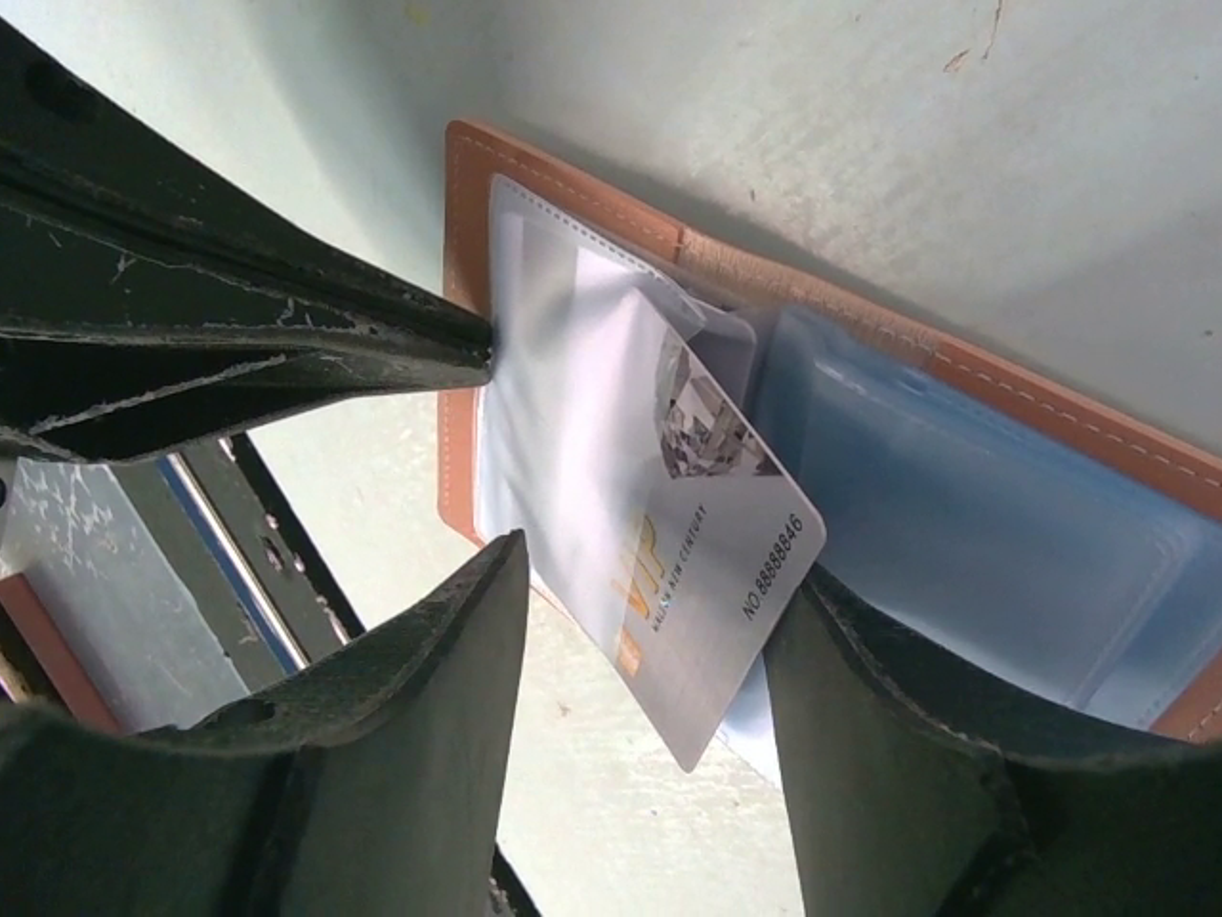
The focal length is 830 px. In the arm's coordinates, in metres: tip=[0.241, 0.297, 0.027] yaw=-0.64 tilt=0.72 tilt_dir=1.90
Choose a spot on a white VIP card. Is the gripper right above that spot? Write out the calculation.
White VIP card: at (642, 486)
Where the gripper would land: (646, 549)
Error right in the picture ~ -0.002 m
Error up in the picture ~ 0.012 m
Picture right, in the arm's axes = (cos(yaw), sin(yaw)) = (cos(-0.64), sin(-0.64)) = (0.802, -0.597)
Picture up, in the arm's axes = (-sin(yaw), cos(yaw)) = (0.597, 0.802)
Move = error right * picture right + error up * picture up = -0.002 * (0.802, -0.597) + 0.012 * (0.597, 0.802) = (0.006, 0.011) m
New position = tip + move = (0.241, 0.297) + (0.006, 0.011) = (0.247, 0.308) m
Distance to move = sqrt(0.006**2 + 0.011**2) = 0.013 m
Lined up (within 0.02 m)? 0.013 < 0.02, so yes
